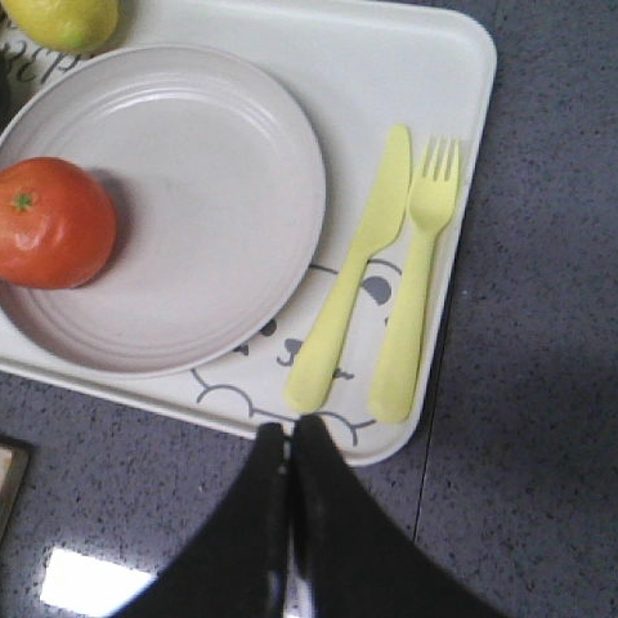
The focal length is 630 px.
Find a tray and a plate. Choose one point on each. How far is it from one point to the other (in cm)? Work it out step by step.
Tray: at (366, 67), depth ≈ 38.3 cm
Plate: at (201, 147), depth ≈ 38.4 cm
Difference across the image ≈ 11.0 cm
Depth difference = 38.4 − 38.3 = 0.1 cm
Straight-line distance = √(difference across the image² + depth difference²) = √(11.0² + 0.1²) = 11.0 cm
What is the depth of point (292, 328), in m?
0.344
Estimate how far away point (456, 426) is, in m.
0.323
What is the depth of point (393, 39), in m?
0.385
